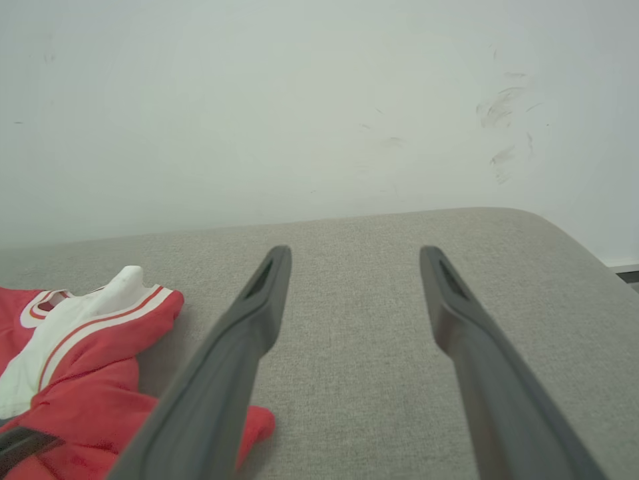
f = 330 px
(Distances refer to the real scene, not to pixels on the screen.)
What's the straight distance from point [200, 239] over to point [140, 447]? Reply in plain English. A string stretched from point [200, 239] to point [140, 447] would measure 43.5 centimeters.
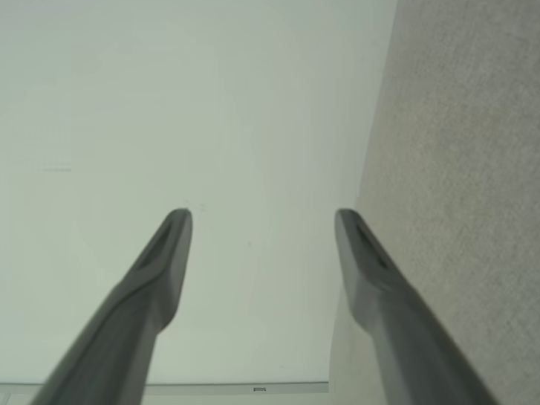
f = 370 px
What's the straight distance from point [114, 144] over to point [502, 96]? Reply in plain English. A string stretched from point [114, 144] to point [502, 96] would measure 59.4 centimeters.
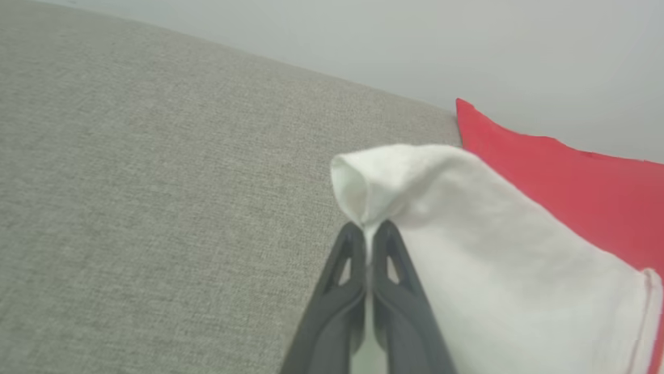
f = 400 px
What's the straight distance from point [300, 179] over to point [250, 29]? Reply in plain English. A string stretched from point [300, 179] to point [250, 29] would measure 37.5 centimeters.
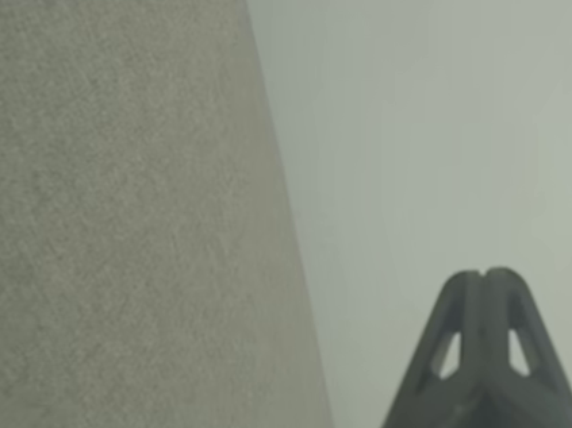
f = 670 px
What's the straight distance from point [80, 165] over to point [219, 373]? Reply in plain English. A string stretched from point [80, 165] to point [219, 373] would measure 12.8 centimeters.
